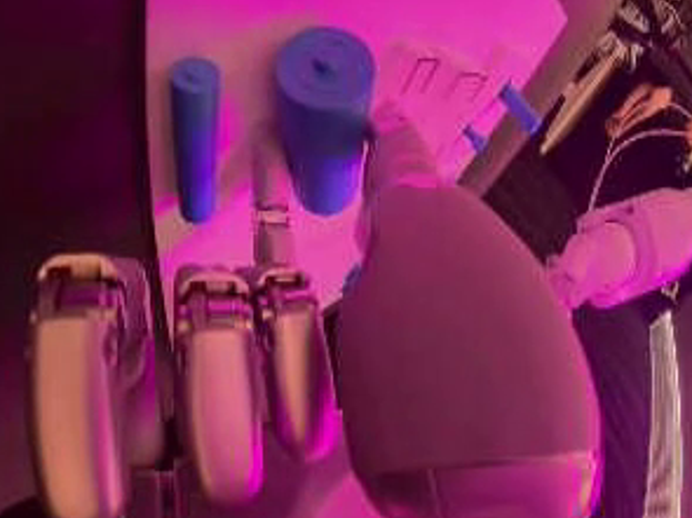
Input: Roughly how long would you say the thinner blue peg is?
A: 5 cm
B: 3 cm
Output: A
